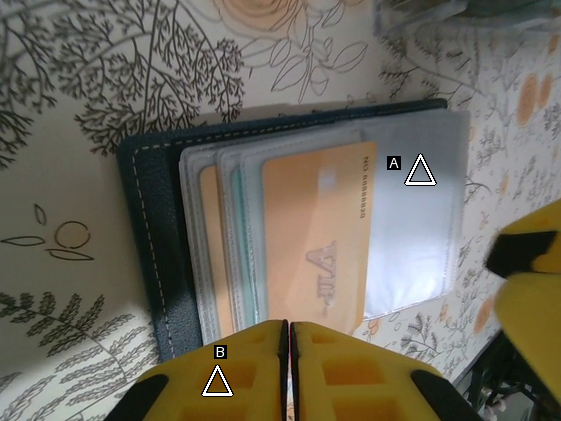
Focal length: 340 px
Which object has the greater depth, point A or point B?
Point A.

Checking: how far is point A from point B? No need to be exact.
About 12 cm.

